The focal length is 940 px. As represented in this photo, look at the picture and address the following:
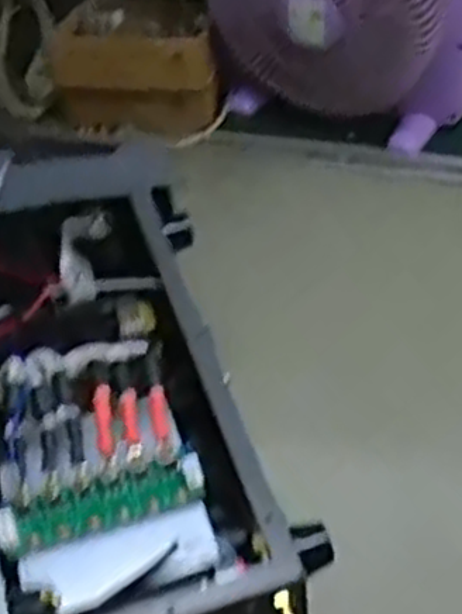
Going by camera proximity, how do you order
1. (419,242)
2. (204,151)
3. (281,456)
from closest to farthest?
(281,456)
(419,242)
(204,151)

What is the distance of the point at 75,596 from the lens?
567 mm

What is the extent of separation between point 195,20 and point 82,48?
0.439 ft

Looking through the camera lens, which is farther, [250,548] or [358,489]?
[358,489]

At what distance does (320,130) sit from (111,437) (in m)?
0.648

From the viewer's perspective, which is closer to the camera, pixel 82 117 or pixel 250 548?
pixel 250 548

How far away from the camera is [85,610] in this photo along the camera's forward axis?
0.561m

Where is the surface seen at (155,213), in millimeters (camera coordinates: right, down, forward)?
(-59, -73, 764)

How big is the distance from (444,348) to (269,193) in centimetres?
29.5

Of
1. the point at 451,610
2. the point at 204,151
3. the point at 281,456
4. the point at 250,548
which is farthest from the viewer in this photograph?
the point at 204,151

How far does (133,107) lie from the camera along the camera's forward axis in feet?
3.759

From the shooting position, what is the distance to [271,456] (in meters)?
0.822

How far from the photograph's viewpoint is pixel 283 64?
3.562 feet

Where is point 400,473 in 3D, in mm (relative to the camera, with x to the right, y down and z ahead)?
(146, 143, 795)

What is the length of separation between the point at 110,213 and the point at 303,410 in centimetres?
23.8

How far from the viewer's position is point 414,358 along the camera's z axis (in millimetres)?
842

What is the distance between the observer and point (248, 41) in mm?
1094

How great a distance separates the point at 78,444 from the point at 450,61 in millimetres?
656

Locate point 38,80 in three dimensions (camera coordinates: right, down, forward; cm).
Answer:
(-22.6, -26.6, 117.5)

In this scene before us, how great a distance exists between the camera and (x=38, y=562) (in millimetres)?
585

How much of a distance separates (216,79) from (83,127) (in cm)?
17.3

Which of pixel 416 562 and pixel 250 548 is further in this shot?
pixel 416 562

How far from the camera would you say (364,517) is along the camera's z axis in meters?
0.784
